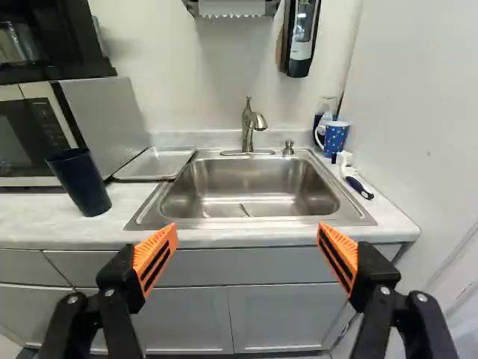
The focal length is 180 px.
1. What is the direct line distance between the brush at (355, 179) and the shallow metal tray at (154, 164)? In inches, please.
30.5 in
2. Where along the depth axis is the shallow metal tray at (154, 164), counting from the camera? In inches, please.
29.9 in
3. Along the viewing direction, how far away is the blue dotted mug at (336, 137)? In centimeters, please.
73.8 cm
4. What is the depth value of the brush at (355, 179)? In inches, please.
23.0 in
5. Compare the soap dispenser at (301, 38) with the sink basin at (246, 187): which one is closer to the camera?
The soap dispenser
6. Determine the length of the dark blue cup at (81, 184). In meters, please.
0.181 m
